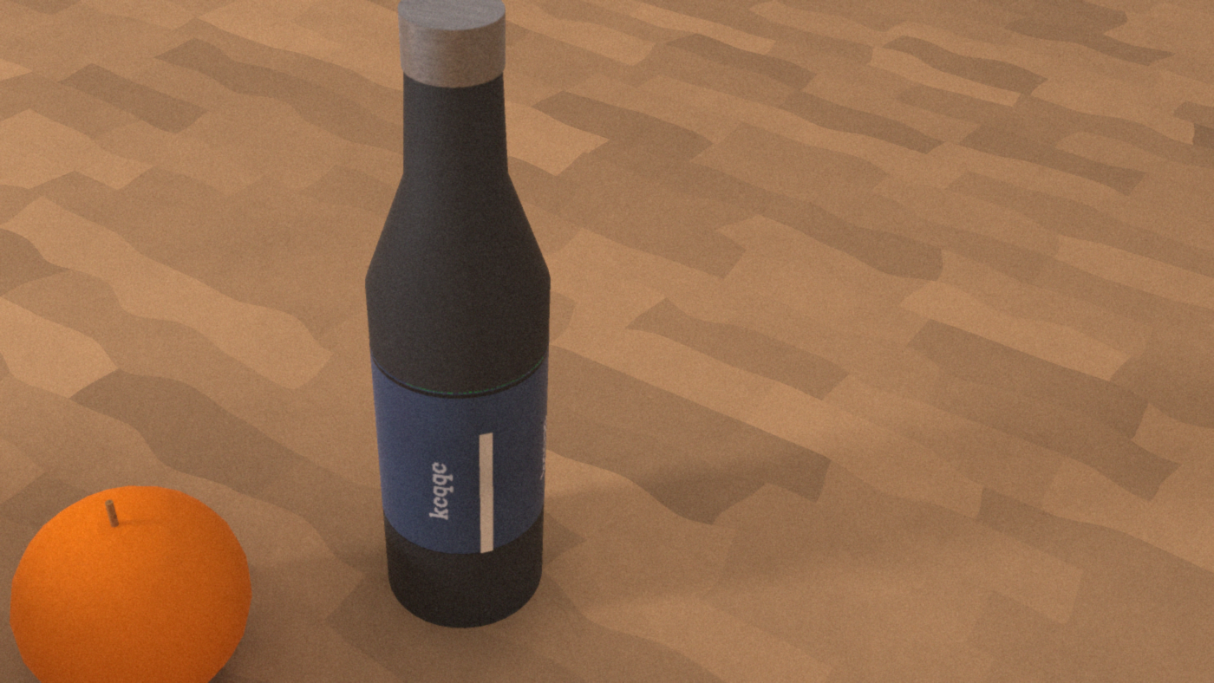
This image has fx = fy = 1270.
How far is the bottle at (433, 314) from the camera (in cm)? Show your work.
Physical size ≈ 5.7 cm
Endpoints: (368, 314), (549, 314)
Size in pixels = 549 − 368 = 181 px
Depth = focal length × physical size / size in pixels = 1270 × 5.7 / 181 = 40.0 cm
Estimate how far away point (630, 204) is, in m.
0.72
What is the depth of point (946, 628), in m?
0.48
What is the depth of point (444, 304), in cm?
38.5
